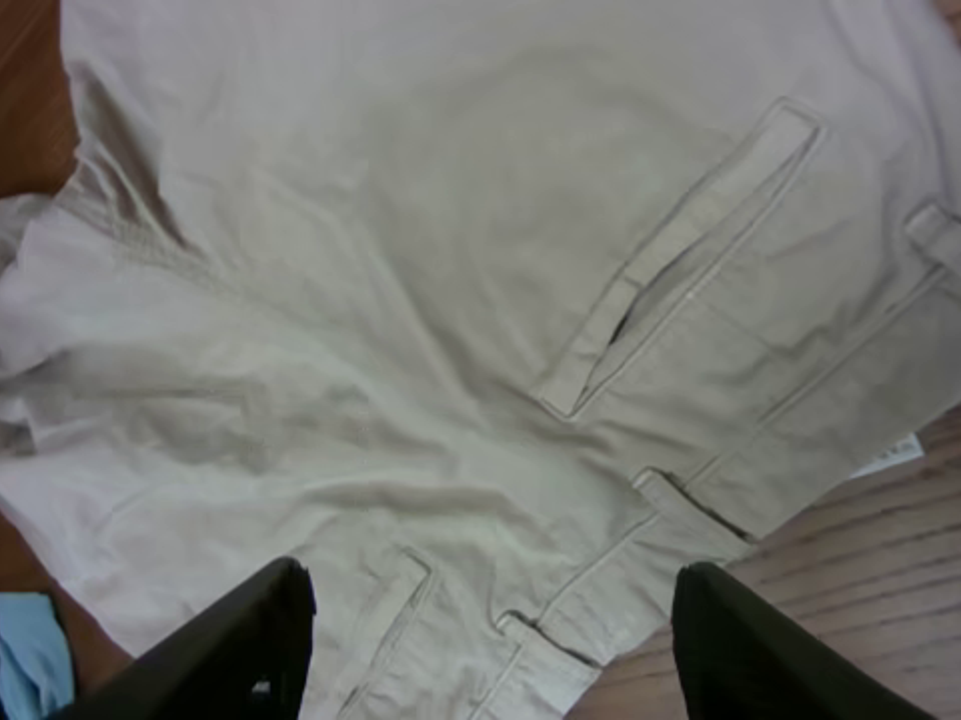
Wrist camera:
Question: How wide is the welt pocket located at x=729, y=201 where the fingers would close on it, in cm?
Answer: Approx. 2.8 cm.

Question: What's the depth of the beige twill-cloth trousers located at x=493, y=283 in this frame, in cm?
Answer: Approx. 29.4 cm.

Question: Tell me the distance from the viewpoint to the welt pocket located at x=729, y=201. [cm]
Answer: Approx. 24.5 cm.

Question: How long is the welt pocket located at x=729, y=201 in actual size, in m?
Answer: Approx. 0.153 m.

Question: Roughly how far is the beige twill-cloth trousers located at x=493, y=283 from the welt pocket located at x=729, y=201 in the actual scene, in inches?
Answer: Approx. 4.1 in.

